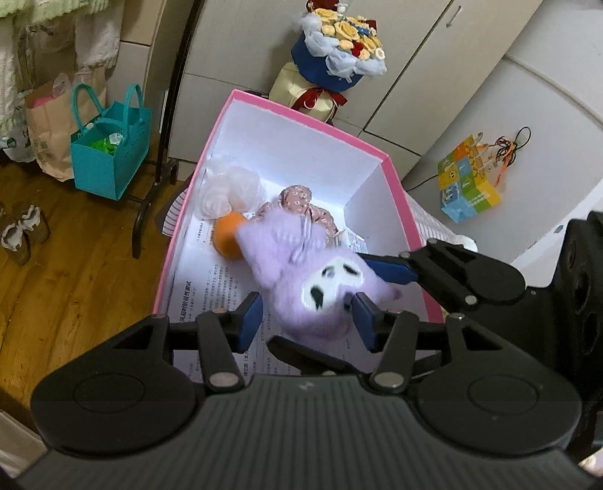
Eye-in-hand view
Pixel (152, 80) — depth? 88.3cm
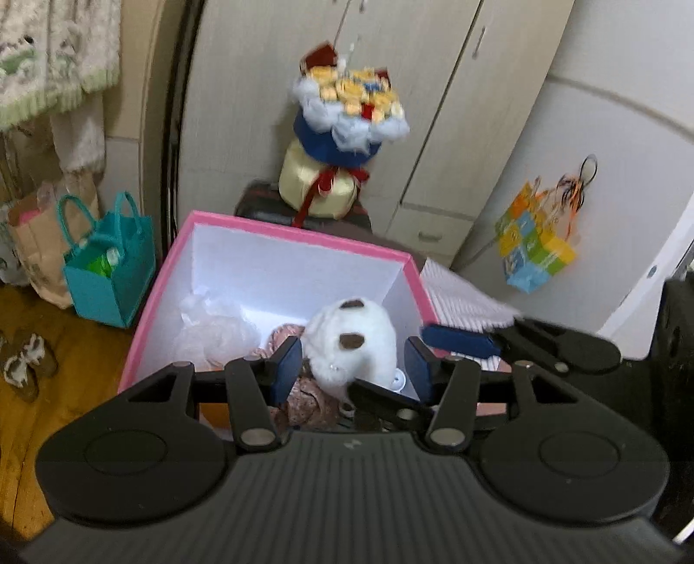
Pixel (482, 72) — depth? 79.3cm
